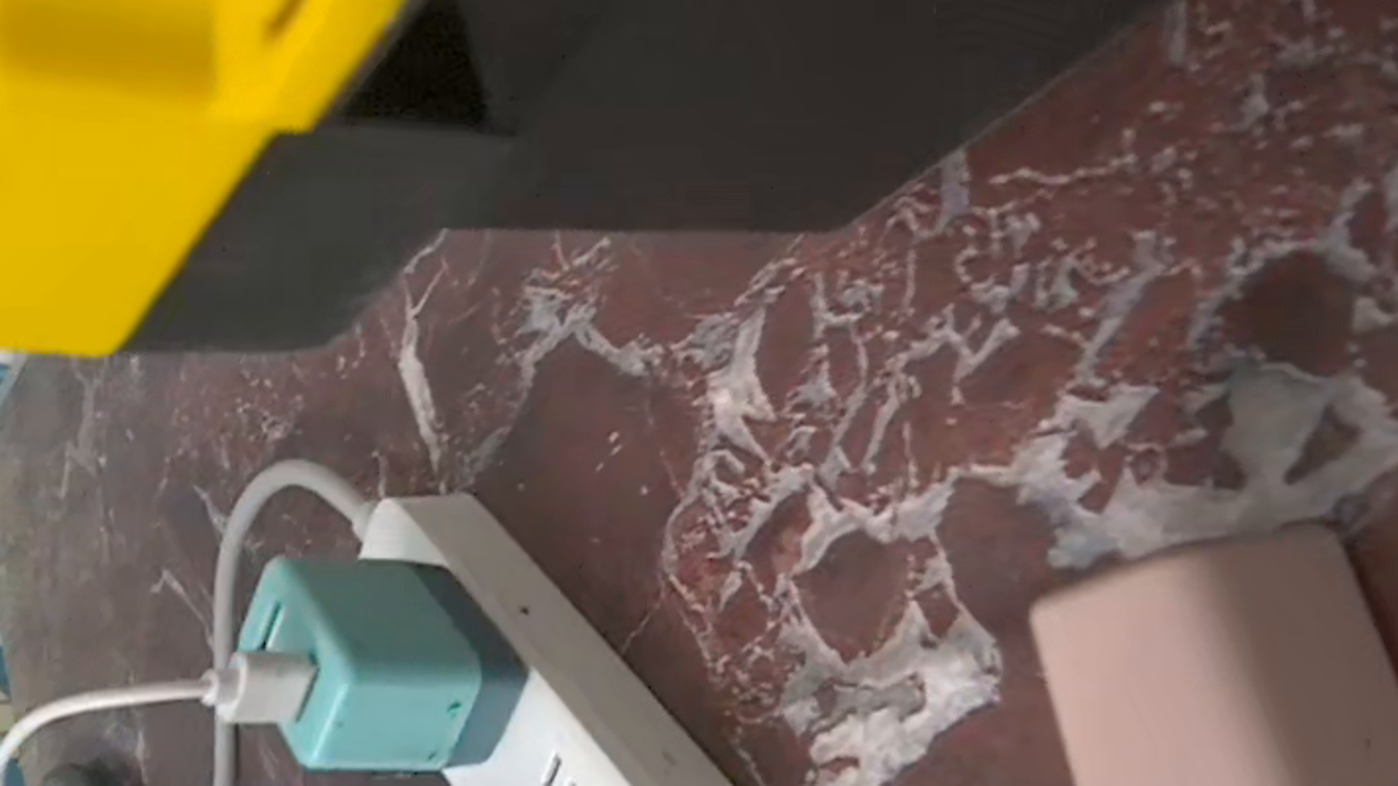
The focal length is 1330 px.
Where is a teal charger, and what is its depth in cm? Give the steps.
Position in the image: (419, 676)
Edge pixels: (380, 771), (384, 561)
Size in pixels = √((384 − 380)² + (771 − 561)²) = 210 px
Physical size ≈ 4.1 cm
Depth = focal length × physical size / size in pixels = 1330 × 4.1 / 210 = 26.0 cm
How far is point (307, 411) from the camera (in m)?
0.410
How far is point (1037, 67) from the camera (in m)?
0.189
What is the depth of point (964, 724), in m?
0.225
